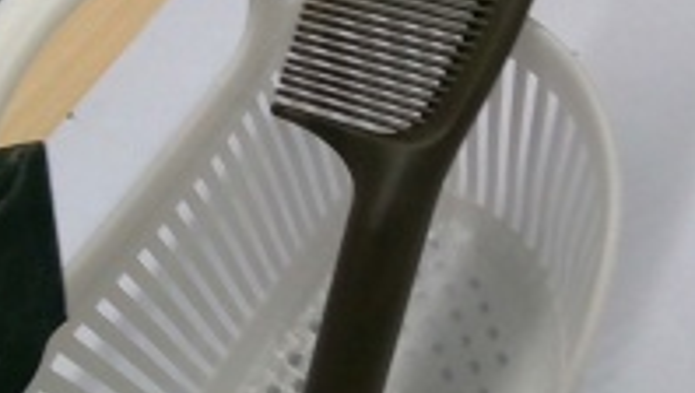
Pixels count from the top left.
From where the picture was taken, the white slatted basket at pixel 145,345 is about 189 millimetres away.
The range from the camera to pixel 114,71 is 303 millimetres.
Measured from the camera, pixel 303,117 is 173 millimetres away.
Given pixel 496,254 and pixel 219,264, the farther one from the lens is pixel 496,254.
